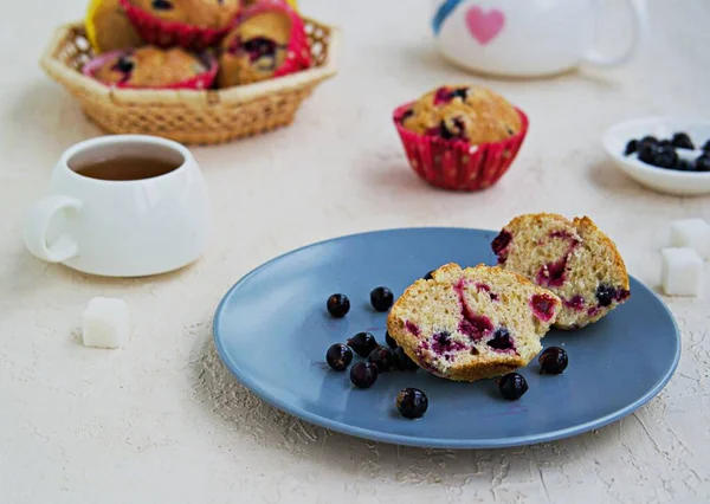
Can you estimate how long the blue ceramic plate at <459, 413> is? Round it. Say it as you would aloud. Twenty-one centimetres.
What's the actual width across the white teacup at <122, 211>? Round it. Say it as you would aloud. Ten centimetres.
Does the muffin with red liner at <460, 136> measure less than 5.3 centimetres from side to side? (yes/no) No.
